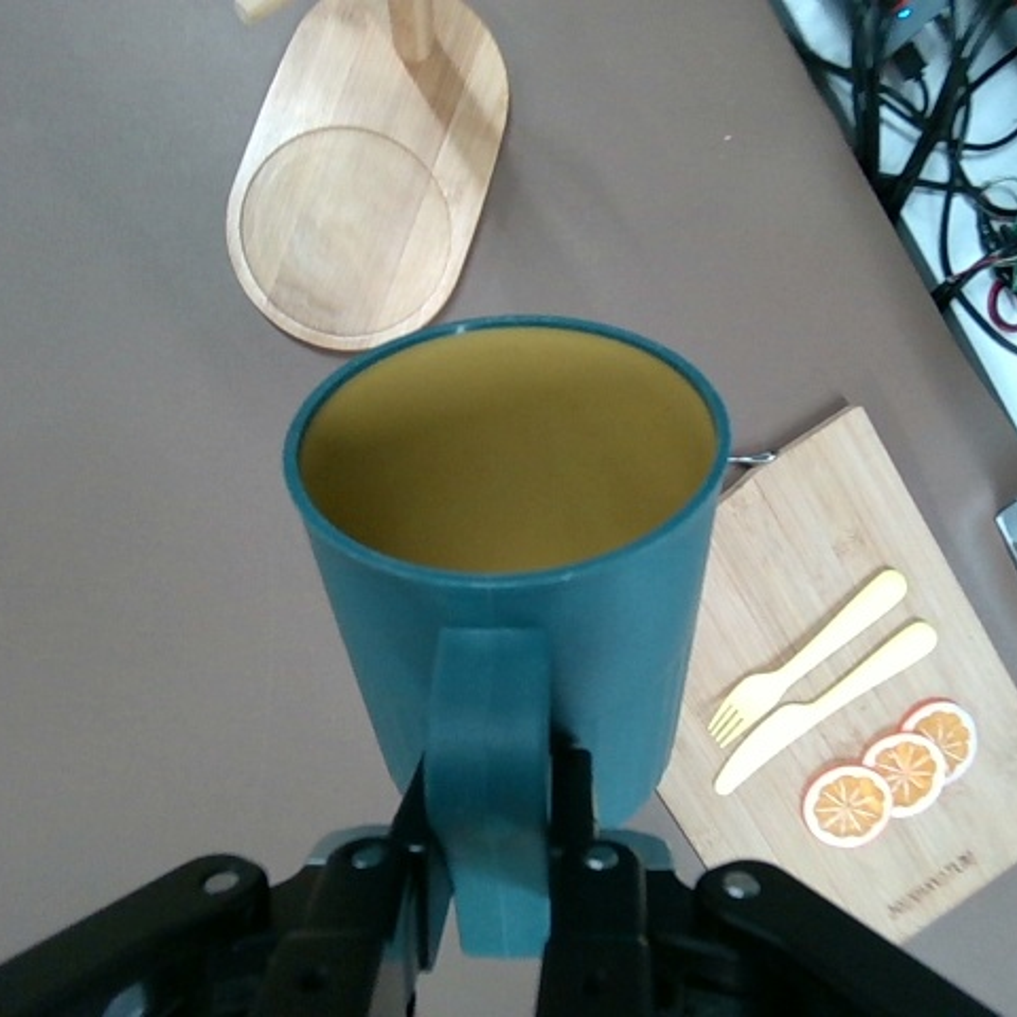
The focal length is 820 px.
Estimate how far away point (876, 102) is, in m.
0.509
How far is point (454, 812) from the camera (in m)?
0.119
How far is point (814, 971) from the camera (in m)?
0.093
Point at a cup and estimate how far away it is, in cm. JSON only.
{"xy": [503, 482], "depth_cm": 19.7}
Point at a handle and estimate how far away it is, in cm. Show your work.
Position in the image: (884, 592)
Endpoints: (787, 676), (902, 576)
Size in the image = sqrt((902 - 787)^2 + (676 - 576)^2) = 152 px
Real size: about 9.8 cm
Depth = focal length * real size / size in the image = 820 * 9.8 / 152 = 52.9 cm
